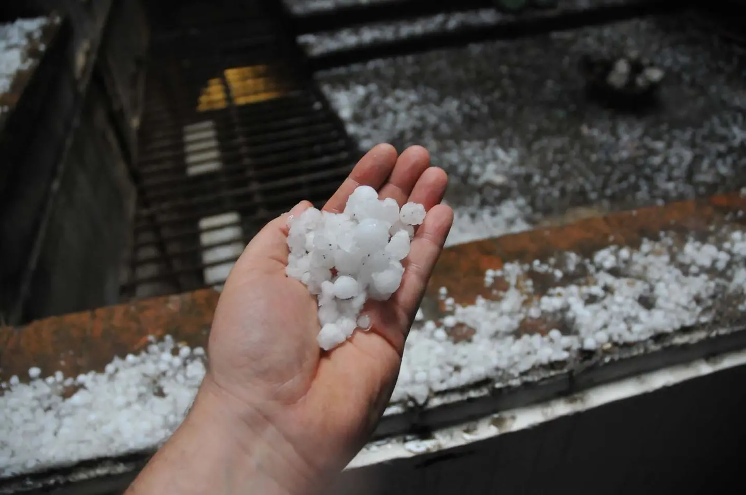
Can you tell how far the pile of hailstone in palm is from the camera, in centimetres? 37.6
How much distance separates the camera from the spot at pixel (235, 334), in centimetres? 33.9
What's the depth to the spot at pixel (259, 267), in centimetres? 37.1
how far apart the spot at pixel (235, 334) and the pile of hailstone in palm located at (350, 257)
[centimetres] 7.7
